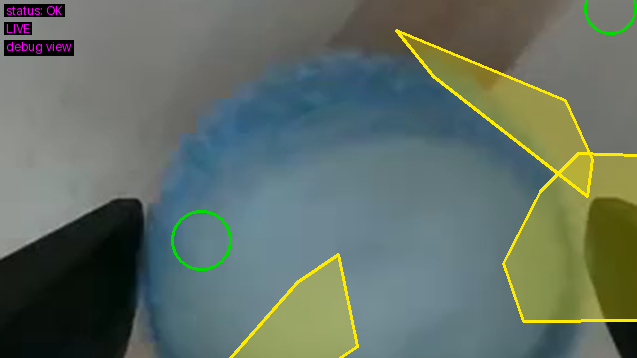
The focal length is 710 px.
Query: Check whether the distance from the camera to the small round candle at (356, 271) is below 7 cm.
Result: no
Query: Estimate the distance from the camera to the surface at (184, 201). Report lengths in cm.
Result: 10.2
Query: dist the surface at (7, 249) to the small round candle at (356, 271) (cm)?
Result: 7.3
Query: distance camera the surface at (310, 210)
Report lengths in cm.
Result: 10.1
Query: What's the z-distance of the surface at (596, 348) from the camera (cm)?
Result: 14.6
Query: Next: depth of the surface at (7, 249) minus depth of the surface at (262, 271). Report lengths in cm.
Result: 3.4
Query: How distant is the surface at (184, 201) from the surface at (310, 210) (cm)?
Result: 1.8
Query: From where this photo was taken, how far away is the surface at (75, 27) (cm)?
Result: 11.8
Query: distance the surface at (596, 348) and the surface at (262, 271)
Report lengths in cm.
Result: 8.0
